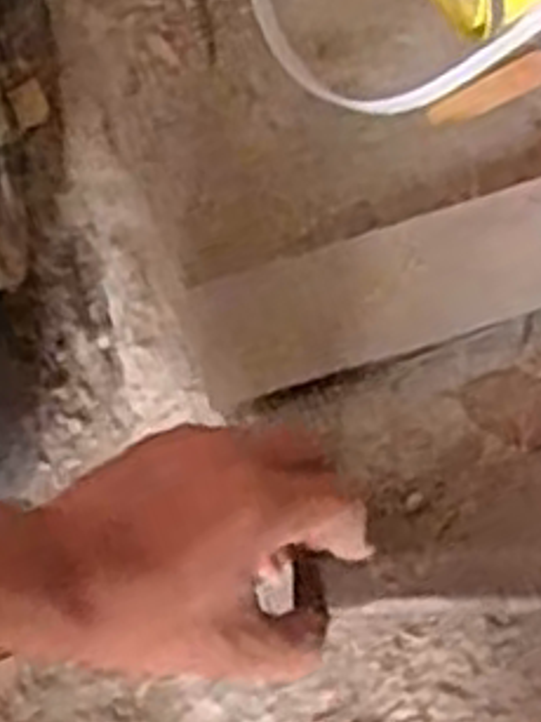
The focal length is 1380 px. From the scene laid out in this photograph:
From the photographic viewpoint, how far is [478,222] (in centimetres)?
57.7

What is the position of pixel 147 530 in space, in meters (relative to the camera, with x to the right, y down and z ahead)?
(-0.042, 0.057, 0.479)

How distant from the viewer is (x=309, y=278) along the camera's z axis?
57.9 cm

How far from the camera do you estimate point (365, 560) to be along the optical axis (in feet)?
1.751

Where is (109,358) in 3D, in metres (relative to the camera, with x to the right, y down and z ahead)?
(-0.071, -0.001, 0.616)

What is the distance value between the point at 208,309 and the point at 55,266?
8.2cm

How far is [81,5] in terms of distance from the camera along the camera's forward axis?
1.999 feet

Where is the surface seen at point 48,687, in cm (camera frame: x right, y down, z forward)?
(-9.4, 13.9, 60.5)

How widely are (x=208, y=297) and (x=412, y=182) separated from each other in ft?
0.330

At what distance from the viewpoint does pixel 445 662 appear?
55.7cm

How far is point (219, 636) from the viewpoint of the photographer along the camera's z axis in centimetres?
49.0

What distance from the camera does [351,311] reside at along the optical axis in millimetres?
574

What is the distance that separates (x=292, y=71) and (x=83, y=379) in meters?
0.165

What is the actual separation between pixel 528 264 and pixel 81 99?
0.683ft

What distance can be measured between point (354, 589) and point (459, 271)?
140 millimetres

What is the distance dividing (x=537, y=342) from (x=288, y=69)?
0.162 metres

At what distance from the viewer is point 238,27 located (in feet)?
1.992

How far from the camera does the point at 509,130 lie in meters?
0.596
